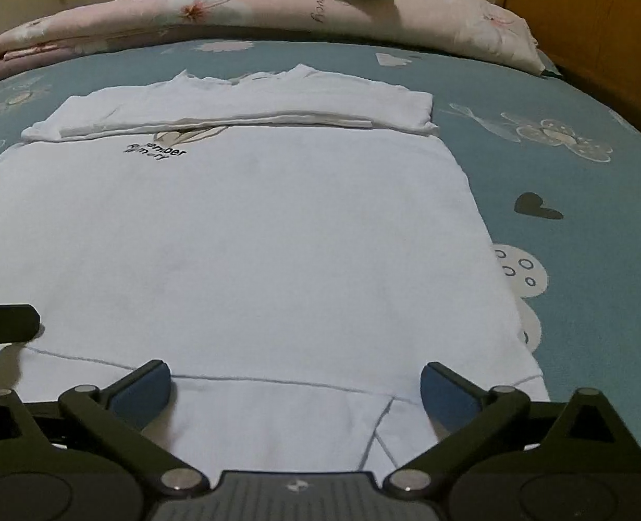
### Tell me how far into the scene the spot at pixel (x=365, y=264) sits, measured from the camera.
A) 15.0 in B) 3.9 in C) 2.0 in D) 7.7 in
D) 7.7 in

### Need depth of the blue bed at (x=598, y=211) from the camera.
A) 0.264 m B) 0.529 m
A) 0.264 m

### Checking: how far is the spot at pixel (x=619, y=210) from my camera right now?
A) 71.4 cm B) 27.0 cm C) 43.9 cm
B) 27.0 cm

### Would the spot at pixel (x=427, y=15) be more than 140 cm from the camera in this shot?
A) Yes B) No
B) No

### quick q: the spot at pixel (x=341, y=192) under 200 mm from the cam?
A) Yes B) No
B) No

